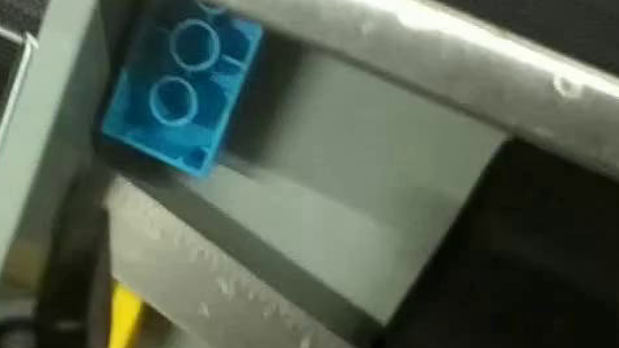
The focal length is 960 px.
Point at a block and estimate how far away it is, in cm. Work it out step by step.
Location: (183, 80)
Edge pixels: (124, 61), (235, 104)
Size in pixels = sqrt((235 - 124)^2 + (104 - 61)^2) = 119 px
True size ≈ 3.1 cm
Depth = focal length * true size / size in pixels = 960 * 3.1 / 119 = 25.0 cm
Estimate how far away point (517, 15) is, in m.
1.13
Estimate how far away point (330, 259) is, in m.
0.27
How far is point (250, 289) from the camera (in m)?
0.26
